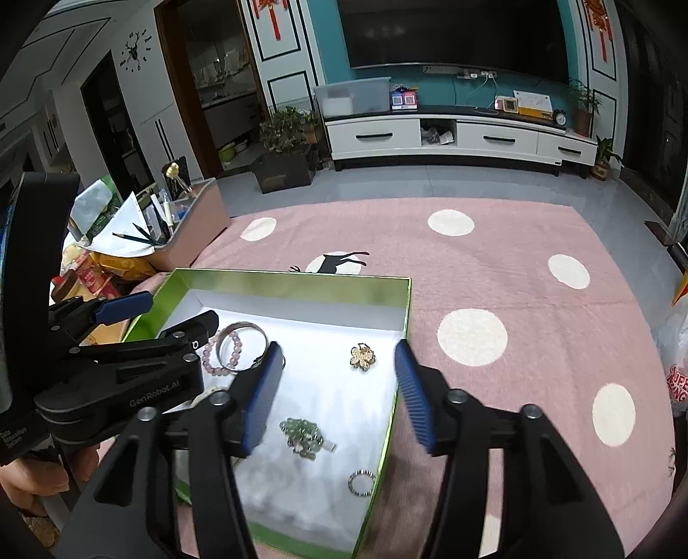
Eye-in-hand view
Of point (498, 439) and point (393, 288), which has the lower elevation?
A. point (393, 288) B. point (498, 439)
A. point (393, 288)
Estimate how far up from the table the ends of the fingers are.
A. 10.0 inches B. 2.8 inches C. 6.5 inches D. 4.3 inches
D. 4.3 inches
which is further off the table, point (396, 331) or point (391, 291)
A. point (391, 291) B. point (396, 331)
A. point (391, 291)
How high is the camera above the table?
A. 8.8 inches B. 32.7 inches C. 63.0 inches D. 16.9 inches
A. 8.8 inches
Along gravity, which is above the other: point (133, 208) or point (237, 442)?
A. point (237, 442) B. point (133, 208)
A. point (237, 442)
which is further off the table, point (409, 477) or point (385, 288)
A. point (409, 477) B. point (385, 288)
B. point (385, 288)
